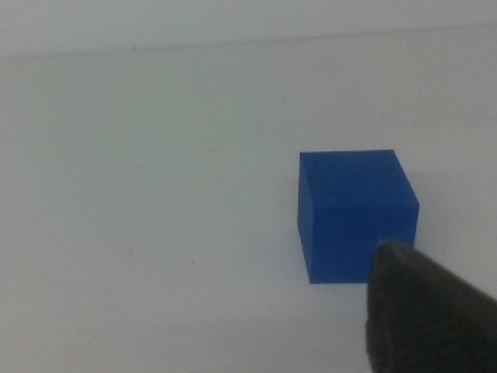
> To center the gripper on the blue cube, go left or right? Tell me briefly.
Should be right.
> Tell me the distance from the viewpoint to the blue cube. Answer in a sentence.
The camera is 12.2 in from the blue cube.
